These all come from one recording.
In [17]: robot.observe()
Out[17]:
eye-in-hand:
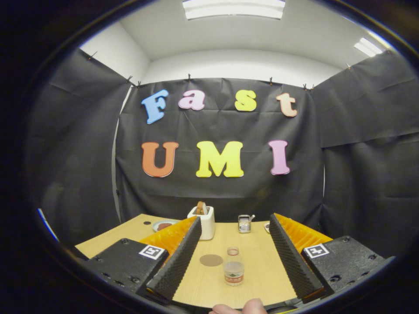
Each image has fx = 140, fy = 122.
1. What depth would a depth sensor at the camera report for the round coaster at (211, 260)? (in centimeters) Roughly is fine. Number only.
44
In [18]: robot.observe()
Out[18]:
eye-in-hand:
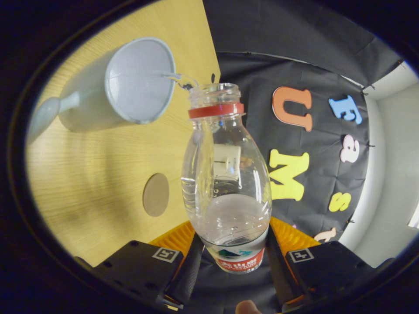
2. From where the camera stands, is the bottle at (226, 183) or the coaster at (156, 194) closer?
bottle
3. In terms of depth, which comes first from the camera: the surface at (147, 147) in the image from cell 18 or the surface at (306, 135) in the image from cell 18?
surface at (147, 147) in the image from cell 18
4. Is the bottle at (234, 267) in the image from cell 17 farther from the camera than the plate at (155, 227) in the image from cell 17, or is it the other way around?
plate
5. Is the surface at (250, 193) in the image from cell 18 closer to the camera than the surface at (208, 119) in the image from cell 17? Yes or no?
yes
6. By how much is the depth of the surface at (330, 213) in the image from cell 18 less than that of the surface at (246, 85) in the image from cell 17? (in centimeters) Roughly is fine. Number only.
46
